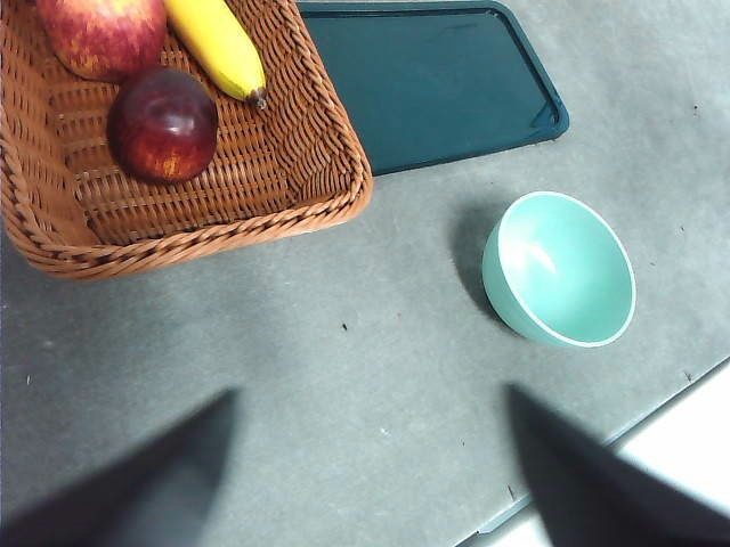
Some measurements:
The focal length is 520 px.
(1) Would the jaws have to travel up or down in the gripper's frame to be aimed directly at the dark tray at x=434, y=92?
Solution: Up
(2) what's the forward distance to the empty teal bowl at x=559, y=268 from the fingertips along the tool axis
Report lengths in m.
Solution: Approximately 0.307 metres
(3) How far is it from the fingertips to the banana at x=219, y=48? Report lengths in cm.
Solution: Approximately 29.3 centimetres
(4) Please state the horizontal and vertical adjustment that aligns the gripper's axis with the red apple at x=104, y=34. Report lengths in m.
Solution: Left by 0.151 metres, then up by 0.095 metres
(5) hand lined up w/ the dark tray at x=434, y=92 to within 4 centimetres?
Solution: No
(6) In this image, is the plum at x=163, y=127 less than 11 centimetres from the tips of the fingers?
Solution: No
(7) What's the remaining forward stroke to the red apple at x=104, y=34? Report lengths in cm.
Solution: Approximately 21.3 centimetres
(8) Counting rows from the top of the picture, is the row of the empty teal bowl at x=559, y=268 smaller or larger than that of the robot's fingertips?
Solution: Smaller
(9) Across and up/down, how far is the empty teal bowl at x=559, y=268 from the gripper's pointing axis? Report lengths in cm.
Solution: Right by 15.6 centimetres, then down by 7.8 centimetres
